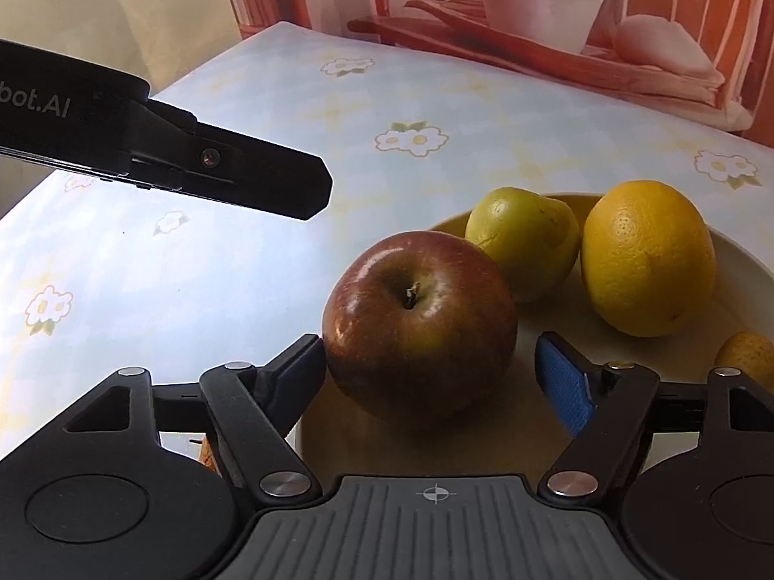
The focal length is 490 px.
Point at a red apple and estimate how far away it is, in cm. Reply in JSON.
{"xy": [421, 317], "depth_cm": 12.5}
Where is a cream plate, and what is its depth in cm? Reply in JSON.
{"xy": [512, 432], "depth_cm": 17.0}
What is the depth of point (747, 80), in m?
0.346
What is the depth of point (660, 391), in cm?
8.5
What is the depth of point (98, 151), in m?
0.139
